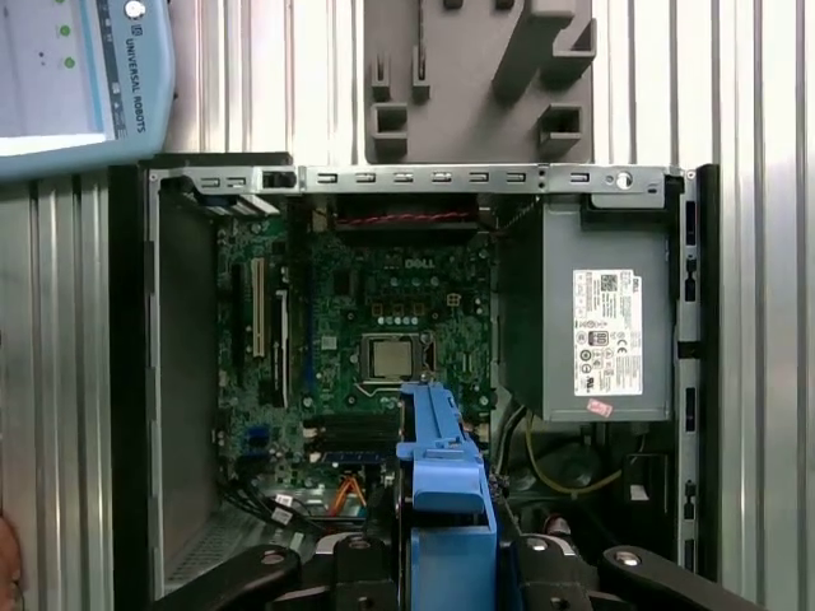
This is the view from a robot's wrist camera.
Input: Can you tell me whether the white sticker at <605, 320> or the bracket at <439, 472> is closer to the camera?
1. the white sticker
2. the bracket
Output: 2.
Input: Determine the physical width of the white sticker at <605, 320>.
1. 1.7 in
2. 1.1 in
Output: 1.
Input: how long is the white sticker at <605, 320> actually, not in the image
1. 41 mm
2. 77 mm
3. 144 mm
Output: 2.
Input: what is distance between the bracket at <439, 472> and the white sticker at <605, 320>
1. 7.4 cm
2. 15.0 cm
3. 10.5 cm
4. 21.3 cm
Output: 4.
